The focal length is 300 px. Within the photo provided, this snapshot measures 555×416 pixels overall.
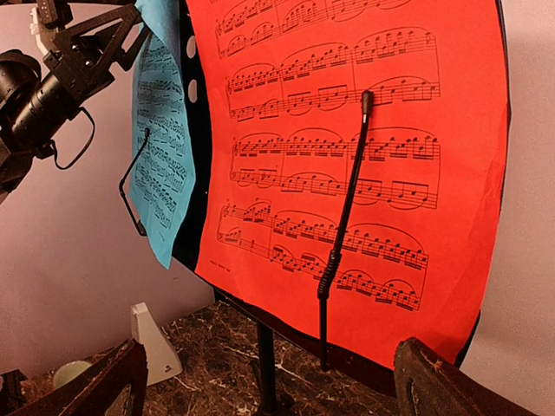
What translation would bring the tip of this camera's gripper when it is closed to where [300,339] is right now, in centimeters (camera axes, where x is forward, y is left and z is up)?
(6.7, -1.8, -2.4)

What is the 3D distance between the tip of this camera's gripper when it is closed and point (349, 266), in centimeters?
6.8

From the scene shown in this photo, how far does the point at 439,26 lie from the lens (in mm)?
90

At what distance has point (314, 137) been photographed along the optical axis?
0.516 ft

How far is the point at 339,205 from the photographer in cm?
14.7

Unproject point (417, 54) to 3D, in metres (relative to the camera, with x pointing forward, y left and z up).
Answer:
(0.101, -0.061, 0.064)

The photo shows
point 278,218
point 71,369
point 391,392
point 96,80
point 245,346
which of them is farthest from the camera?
point 245,346

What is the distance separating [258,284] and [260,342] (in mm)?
166

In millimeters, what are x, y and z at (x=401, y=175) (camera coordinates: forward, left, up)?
(120, -57, 15)

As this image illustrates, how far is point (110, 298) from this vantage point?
74.3 centimetres

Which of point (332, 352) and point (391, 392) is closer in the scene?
point (391, 392)

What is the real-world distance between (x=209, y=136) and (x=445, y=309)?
0.700 feet

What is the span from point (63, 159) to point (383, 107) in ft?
2.441

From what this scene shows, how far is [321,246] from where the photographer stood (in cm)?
15.6

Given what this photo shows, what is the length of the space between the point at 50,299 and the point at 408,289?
83.2 cm

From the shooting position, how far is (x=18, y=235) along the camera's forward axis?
541mm

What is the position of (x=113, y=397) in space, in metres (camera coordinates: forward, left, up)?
(0.070, 0.048, -0.058)

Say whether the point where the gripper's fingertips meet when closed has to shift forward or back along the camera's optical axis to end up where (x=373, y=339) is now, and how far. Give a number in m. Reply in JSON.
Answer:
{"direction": "forward", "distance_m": 0.039}

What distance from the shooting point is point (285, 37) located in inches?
5.99

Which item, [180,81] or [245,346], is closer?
[180,81]

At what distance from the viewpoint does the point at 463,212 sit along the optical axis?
0.099 m

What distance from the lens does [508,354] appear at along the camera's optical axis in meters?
0.369

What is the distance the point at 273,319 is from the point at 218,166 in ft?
0.410

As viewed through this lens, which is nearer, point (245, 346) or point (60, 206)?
point (60, 206)

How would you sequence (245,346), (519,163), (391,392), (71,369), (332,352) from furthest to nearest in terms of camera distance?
(245,346) → (71,369) → (519,163) → (332,352) → (391,392)

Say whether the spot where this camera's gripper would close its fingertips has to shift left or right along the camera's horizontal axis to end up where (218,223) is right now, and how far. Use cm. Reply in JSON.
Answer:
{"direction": "left", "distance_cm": 3.9}

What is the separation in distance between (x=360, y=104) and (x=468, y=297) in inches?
3.91
